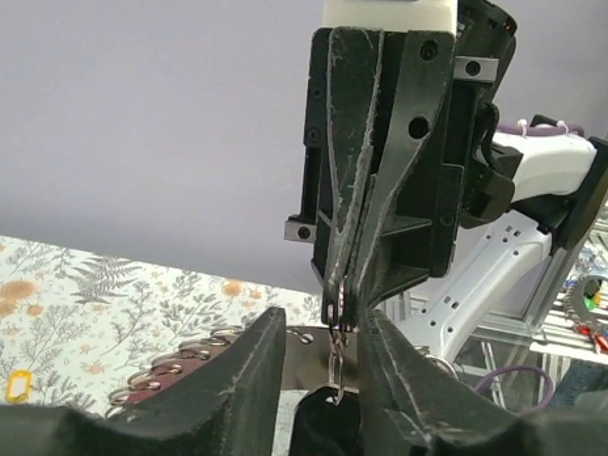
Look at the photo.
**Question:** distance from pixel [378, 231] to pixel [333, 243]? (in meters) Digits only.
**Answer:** 0.015

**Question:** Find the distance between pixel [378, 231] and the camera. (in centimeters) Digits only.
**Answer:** 16.6

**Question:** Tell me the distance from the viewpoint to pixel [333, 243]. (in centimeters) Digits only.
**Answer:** 16.6

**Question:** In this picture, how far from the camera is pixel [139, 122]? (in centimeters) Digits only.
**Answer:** 77.3

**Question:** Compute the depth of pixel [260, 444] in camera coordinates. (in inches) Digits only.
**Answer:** 3.7

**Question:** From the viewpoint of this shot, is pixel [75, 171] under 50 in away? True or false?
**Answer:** True

